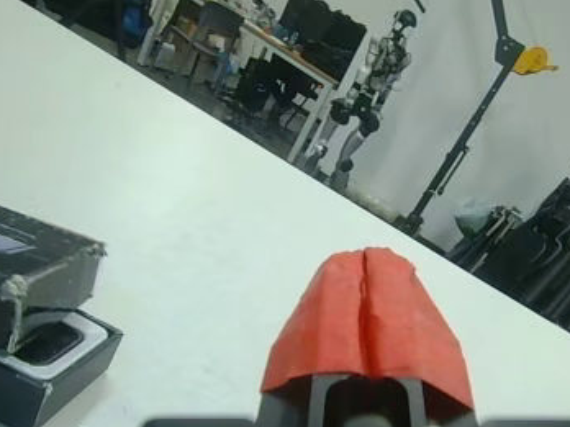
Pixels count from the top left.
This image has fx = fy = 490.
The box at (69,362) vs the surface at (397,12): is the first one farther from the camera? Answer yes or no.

no

